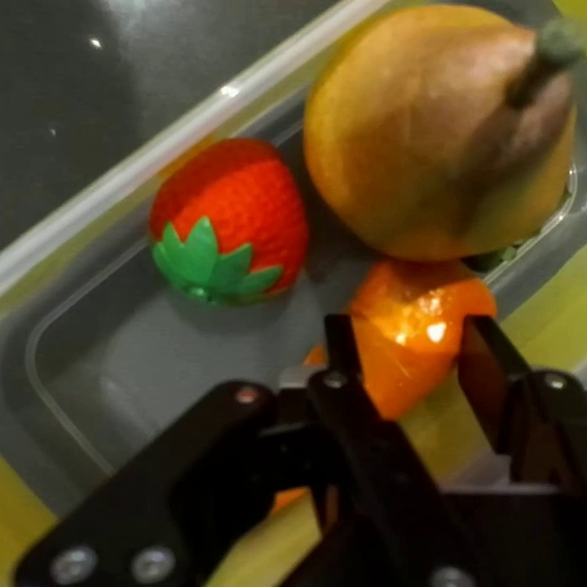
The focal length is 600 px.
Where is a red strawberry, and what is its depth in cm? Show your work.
Pixel: (238, 212)
Endpoints: (211, 145), (243, 303)
Span in pixels = sqrt((243 - 211)^2 + (303 - 145)^2) = 161 px
True span: about 4.3 cm
Distance from the camera = focal length * true span / span in pixels = 600 * 4.3 / 161 = 16.0 cm
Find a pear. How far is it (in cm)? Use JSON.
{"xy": [427, 147], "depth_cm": 13.1}
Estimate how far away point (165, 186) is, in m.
0.16
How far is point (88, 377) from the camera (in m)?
0.19
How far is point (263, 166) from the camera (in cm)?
15.7
